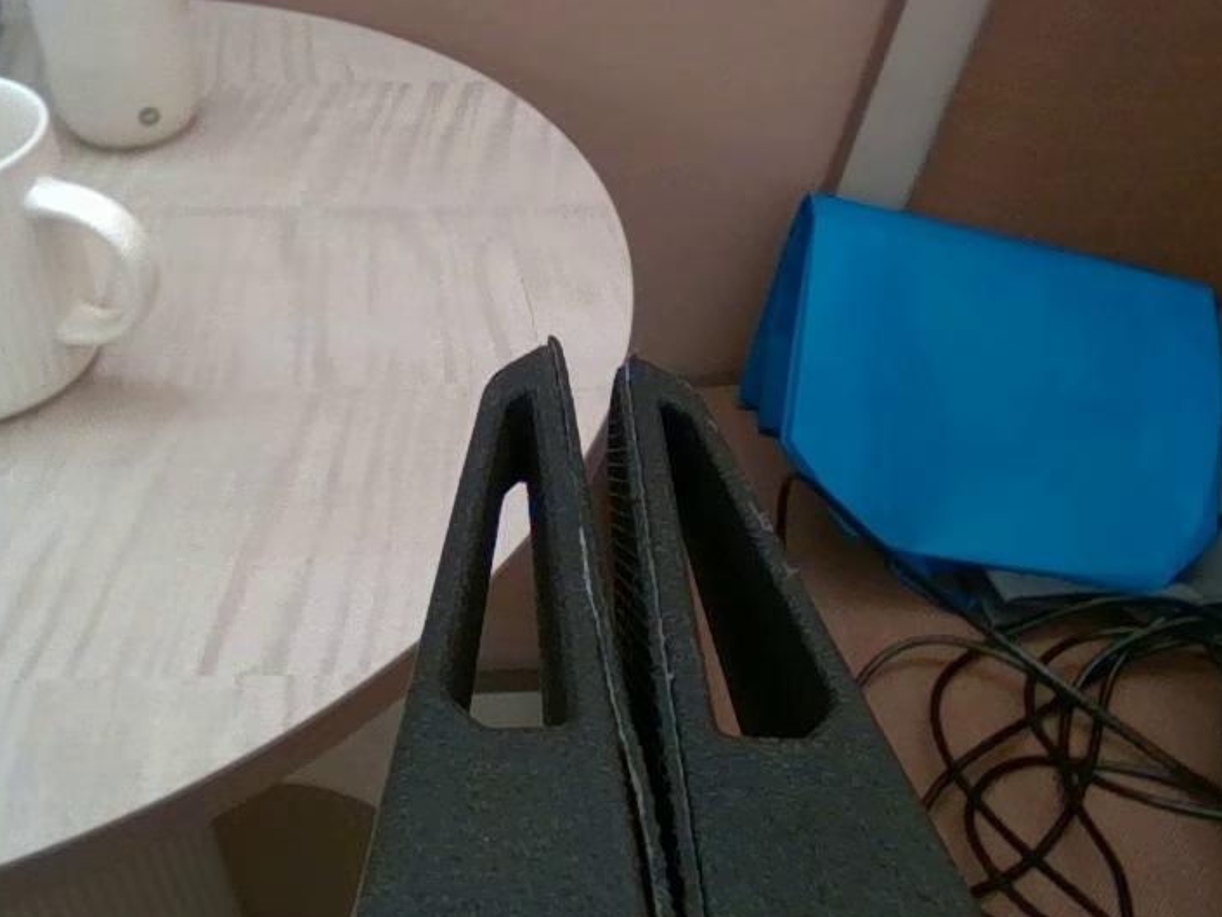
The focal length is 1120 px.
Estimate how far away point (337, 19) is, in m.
0.74
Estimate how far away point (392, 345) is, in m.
0.43
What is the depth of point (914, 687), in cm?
66.5
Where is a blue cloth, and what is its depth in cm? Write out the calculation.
Position in the image: (983, 380)
Endpoints: (753, 347), (1219, 456)
Size in pixels = sqrt((1219 - 753)^2 + (456 - 347)^2) = 479 px
Physical size ≈ 30.4 cm
Depth = focal length * physical size / size in pixels = 1120 * 30.4 / 479 = 71.1 cm
